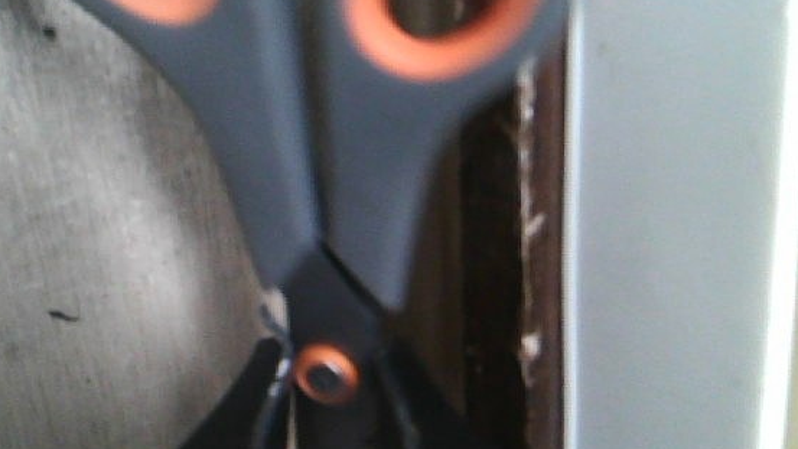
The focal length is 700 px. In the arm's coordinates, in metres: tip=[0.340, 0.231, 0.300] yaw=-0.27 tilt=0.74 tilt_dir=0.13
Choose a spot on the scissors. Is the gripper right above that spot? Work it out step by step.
Scissors: at (331, 241)
Where the gripper would land: (179, 323)
Error right in the image ≈ -0.009 m, ignoring height (the point only appears right of the landing spot because of the viewpoint)
Error up in the image ≈ 0.026 m
Image right, in the arm's axes = (cos(yaw), sin(yaw)) = (cos(-0.27), sin(-0.27)) = (0.964, -0.267)
Image up, in the arm's axes = (-sin(yaw), cos(yaw)) = (0.267, 0.964)
Move = error right · image right + error up · image up = -0.009 · (0.964, -0.267) + 0.026 · (0.267, 0.964) = (-0.002, 0.027) m
Goal = tip + move = (0.340, 0.231) + (-0.002, 0.027) = (0.338, 0.258) m
Length of the move = √((-0.002)² + 0.027²) = 0.027 m
Lined up (within 0.02 m)? 0.027 ≥ 0.02, so no
